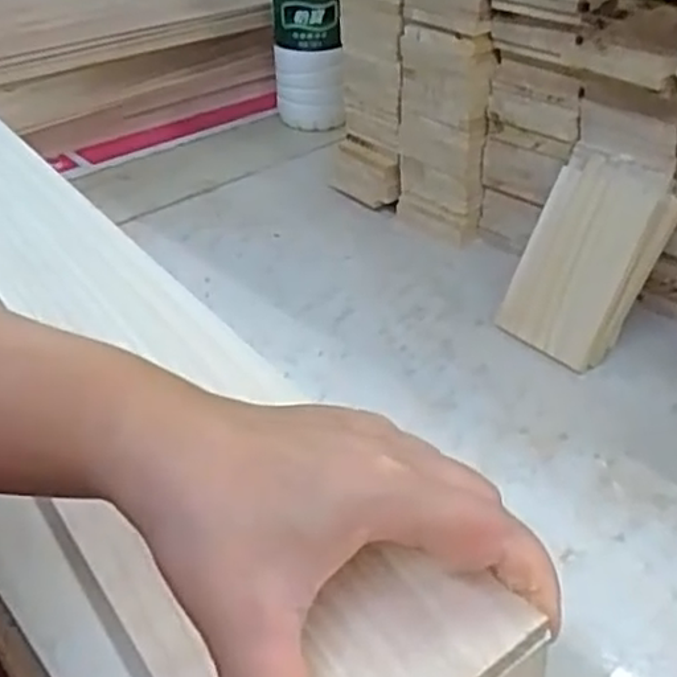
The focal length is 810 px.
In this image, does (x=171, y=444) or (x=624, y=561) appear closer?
(x=171, y=444)

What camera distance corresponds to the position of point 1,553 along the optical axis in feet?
1.50

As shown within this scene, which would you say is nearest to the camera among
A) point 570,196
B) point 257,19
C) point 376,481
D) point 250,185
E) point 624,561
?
point 376,481

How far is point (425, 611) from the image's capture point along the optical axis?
25.7 centimetres

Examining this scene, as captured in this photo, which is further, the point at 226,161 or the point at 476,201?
the point at 226,161

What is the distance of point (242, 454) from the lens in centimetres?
24.8

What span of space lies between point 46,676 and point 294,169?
53.3cm

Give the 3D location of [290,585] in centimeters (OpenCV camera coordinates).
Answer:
(-1.3, 6.5, 23.4)

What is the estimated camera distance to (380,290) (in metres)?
0.64

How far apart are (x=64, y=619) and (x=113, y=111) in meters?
0.57

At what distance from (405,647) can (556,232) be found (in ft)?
1.24

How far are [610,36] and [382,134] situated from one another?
241 mm

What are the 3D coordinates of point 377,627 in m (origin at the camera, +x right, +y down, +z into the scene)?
(0.011, 0.082, 0.254)

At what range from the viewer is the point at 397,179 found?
2.341ft

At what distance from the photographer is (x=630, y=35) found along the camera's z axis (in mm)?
499

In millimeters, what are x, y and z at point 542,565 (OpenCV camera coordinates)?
(59, 64, 251)

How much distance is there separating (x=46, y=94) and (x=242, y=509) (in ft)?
2.22

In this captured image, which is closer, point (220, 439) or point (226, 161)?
point (220, 439)

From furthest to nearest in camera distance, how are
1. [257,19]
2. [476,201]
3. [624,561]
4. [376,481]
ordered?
[257,19] → [476,201] → [624,561] → [376,481]

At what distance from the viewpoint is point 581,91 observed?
22.01 inches

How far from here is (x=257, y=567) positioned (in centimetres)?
23.1

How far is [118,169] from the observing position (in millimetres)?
817

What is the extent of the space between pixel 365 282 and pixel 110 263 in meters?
0.27
